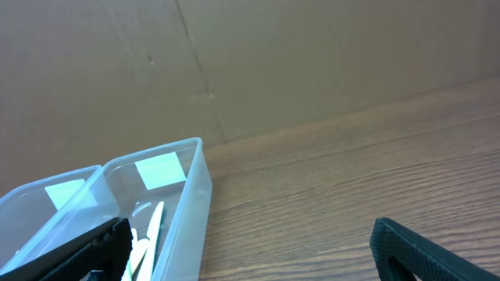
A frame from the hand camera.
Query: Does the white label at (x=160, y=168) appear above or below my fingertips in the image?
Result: In the image, the white label at (x=160, y=168) is above the fingertips.
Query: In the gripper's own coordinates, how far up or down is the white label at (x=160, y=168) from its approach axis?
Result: The up/down offset of the white label at (x=160, y=168) from the tool axis, in the tool frame, is 17.5 cm down.
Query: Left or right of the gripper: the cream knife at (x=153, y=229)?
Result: Looks like left.
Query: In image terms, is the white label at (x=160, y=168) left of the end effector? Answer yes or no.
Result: yes
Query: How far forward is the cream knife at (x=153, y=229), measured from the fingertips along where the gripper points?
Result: The cream knife at (x=153, y=229) is 23.7 cm ahead.
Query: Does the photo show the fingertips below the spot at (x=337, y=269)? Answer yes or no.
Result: No.
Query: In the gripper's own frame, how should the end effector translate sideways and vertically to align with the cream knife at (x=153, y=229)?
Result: The gripper should go 15.4 cm left and 22.9 cm down.
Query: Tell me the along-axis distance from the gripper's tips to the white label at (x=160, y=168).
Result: Looks like 33.4 cm.
